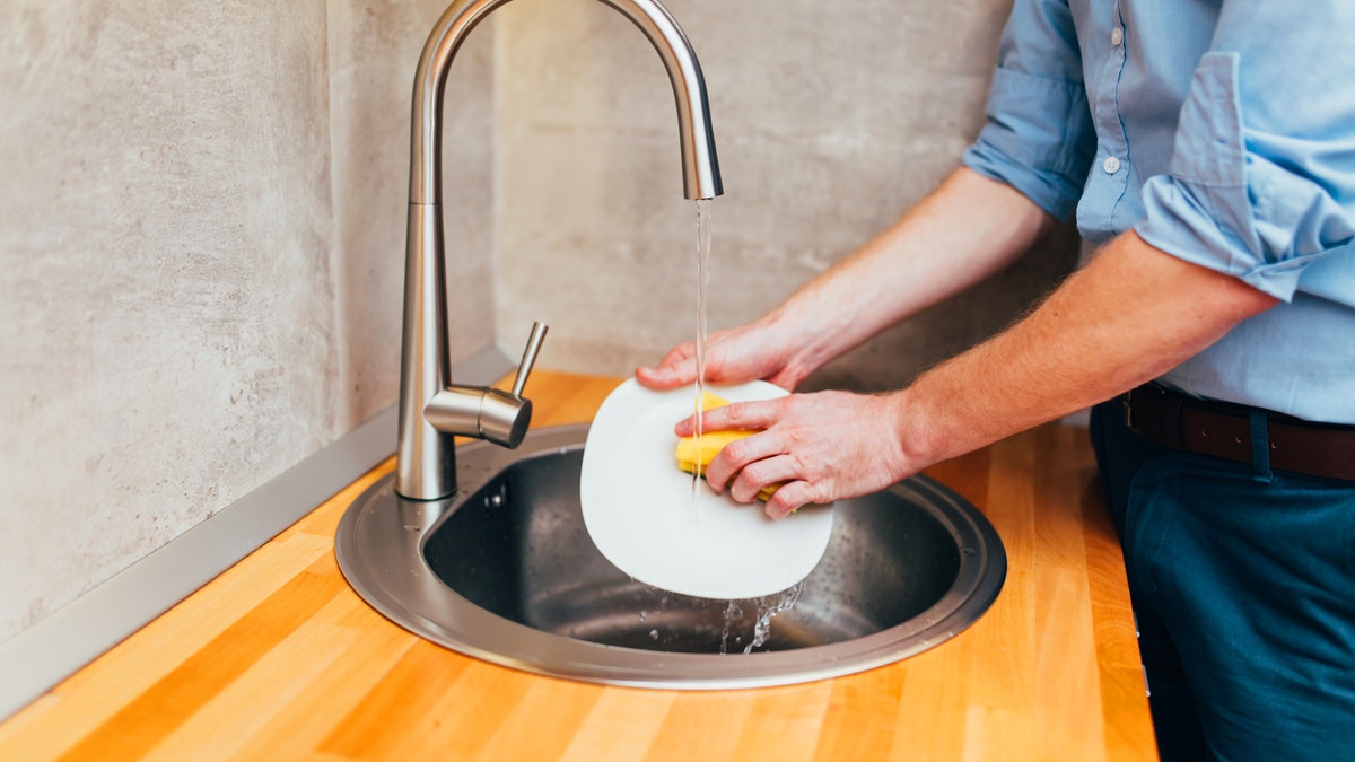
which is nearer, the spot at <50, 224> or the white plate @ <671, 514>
spot at <50, 224>

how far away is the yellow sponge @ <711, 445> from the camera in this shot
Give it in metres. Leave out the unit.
1.405

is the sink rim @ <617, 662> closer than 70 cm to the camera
No.

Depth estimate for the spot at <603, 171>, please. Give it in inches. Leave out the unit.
66.9

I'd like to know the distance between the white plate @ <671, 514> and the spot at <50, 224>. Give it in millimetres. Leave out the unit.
531

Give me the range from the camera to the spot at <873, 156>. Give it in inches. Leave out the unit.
64.3

